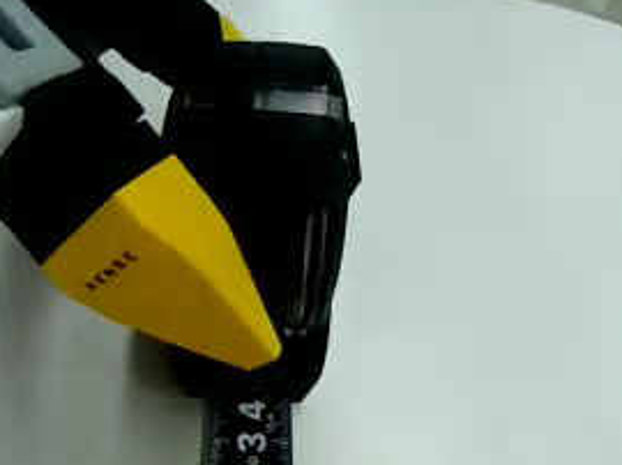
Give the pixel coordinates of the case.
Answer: [286, 180]
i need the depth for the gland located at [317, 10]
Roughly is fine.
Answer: No gland visible.
